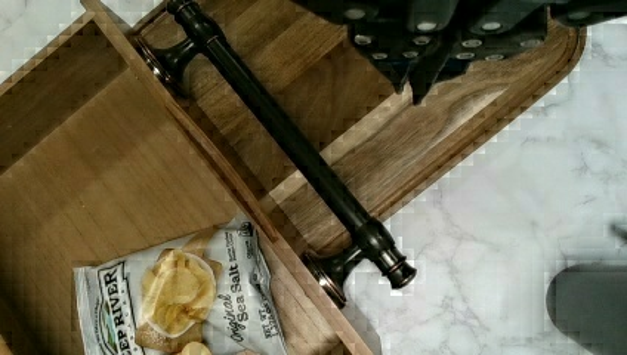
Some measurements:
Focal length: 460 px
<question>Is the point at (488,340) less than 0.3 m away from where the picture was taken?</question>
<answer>No</answer>
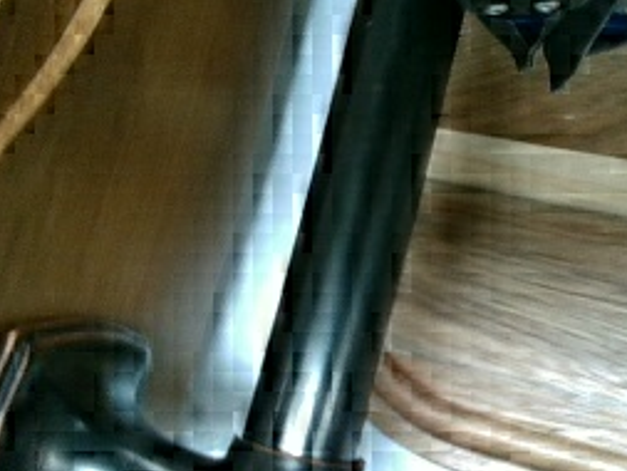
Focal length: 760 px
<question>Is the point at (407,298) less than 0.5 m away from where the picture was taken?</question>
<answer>Yes</answer>
